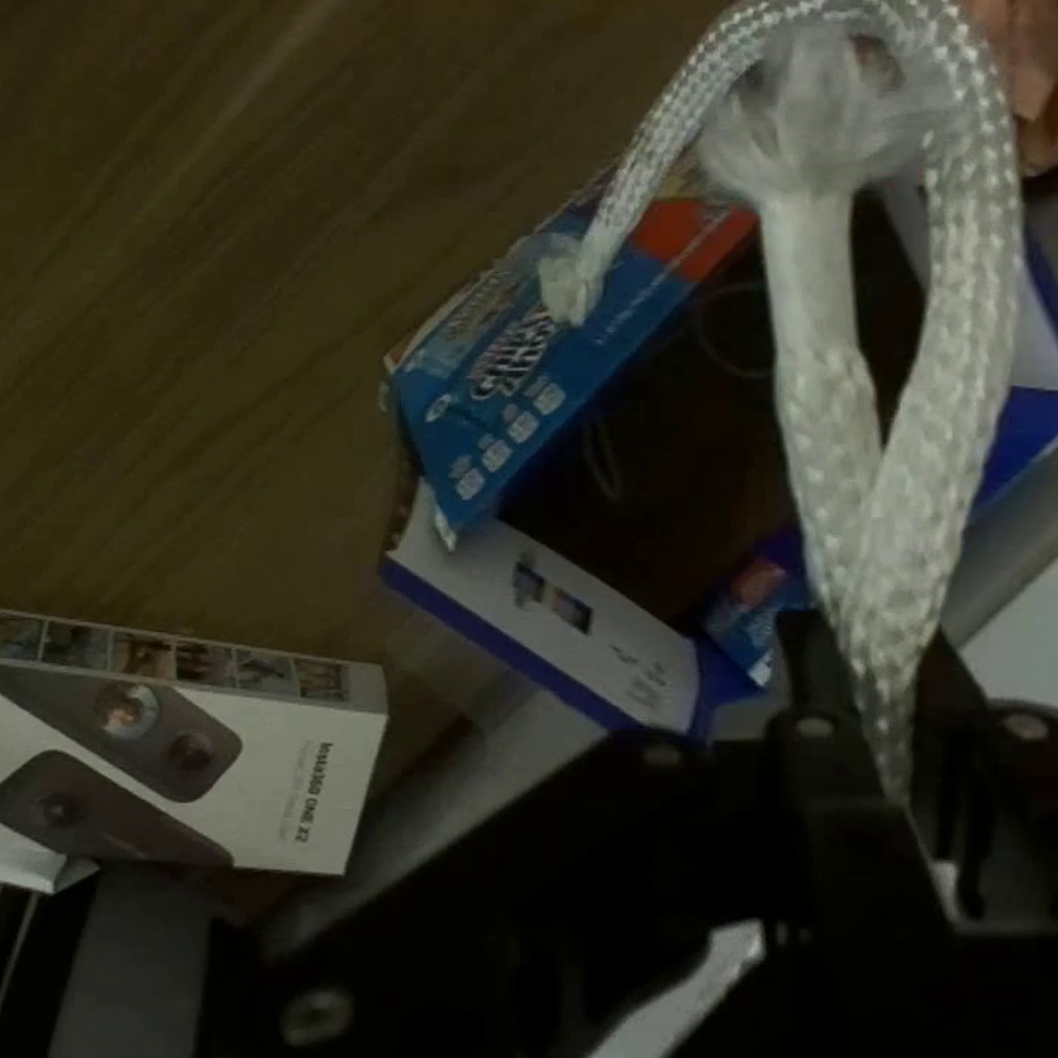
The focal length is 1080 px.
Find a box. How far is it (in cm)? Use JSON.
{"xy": [102, 744], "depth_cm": 56.9}
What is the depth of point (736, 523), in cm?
58.7
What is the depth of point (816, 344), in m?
0.166
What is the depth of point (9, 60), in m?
0.487
